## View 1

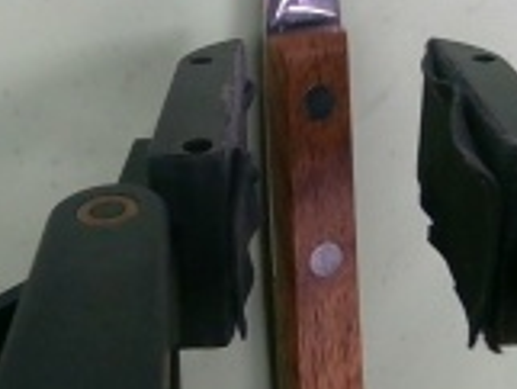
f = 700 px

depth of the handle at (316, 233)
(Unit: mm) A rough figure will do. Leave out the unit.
104
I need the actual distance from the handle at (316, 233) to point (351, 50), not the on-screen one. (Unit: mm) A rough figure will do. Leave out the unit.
34
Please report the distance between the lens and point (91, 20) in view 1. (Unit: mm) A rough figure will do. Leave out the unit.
103
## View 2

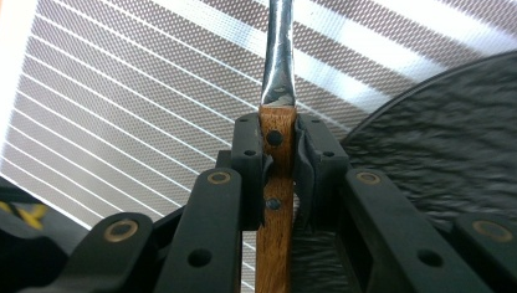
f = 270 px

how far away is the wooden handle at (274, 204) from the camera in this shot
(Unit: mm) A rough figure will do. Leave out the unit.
100
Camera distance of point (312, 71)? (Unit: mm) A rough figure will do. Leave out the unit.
137
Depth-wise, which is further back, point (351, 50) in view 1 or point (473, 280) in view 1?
point (351, 50) in view 1
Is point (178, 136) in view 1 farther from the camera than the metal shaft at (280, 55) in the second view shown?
nope
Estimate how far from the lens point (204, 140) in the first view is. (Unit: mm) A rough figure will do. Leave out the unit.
76
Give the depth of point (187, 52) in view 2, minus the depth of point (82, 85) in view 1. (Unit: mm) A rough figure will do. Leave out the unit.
43
